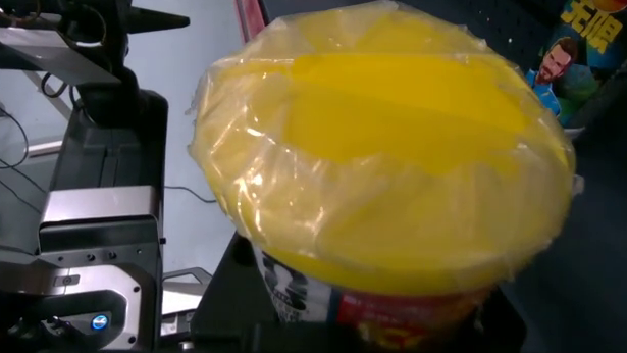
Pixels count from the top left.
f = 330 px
[INFO] the spot at (568, 252) distance from viewpoint: 0.253 m
[INFO] distance between the spot at (90, 59) and the spot at (73, 14): 0.056 m
[INFO] distance camera to the spot at (590, 310): 0.229 m
